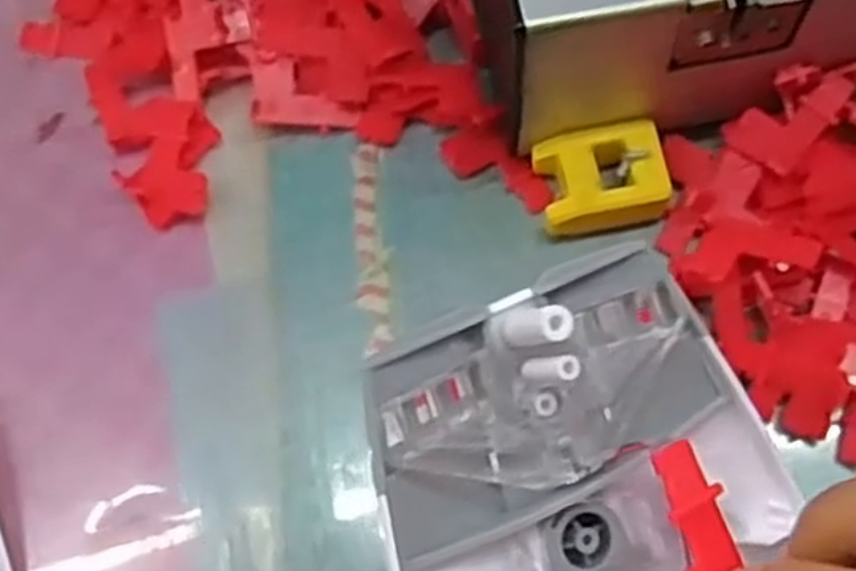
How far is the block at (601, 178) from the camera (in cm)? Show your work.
Edges: (543, 211), (673, 185)
True size ≈ 4.3 cm
Apparent size = √((673 - 543)² + (211 - 185)²) = 133 px
Focal length ≈ 1050 px
Depth = focal length × true size / apparent size = 1050 × 4.3 / 133 = 33.9 cm
